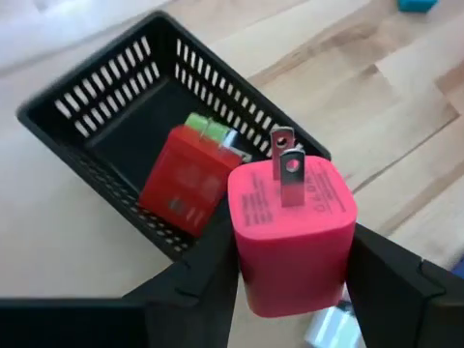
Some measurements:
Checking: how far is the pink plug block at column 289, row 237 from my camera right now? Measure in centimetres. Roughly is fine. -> Approximately 7 centimetres.
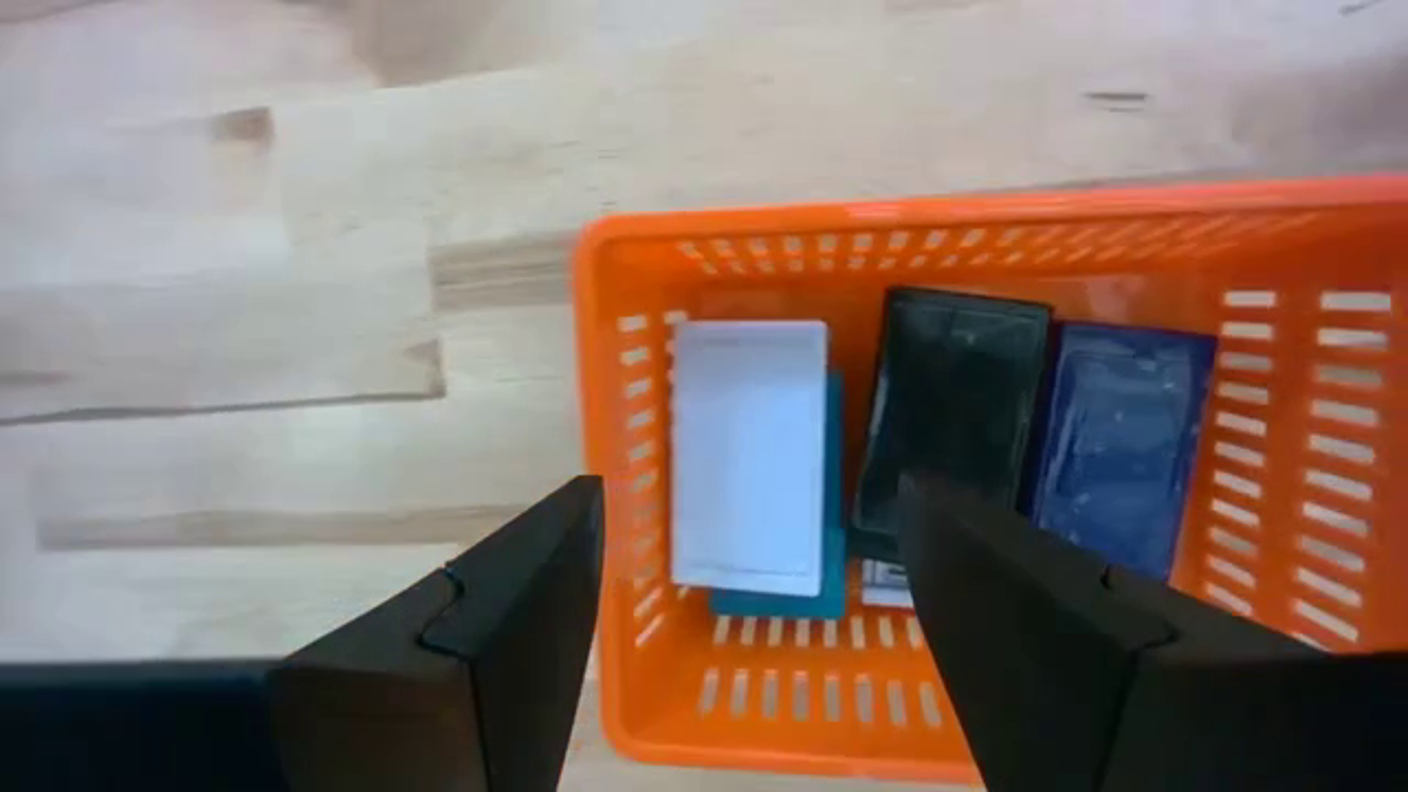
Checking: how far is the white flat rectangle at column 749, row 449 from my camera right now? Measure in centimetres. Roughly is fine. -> Approximately 16 centimetres.
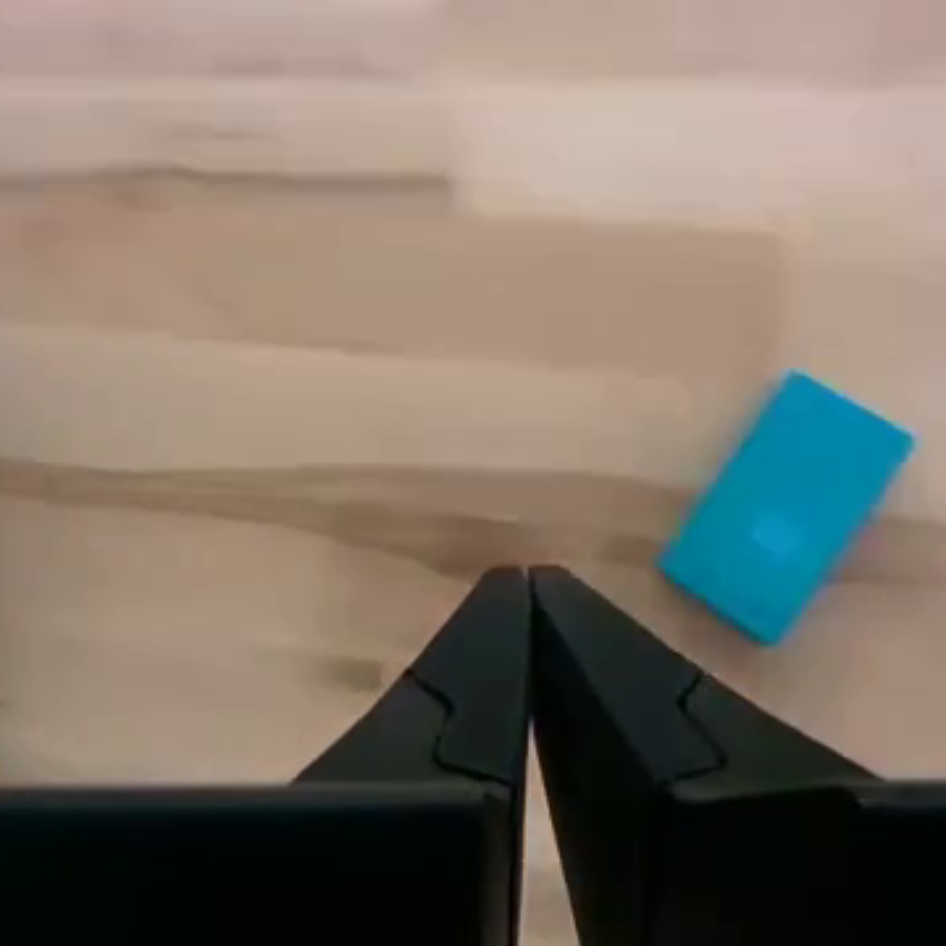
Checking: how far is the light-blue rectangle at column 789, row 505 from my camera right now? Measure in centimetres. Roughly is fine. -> Approximately 22 centimetres.
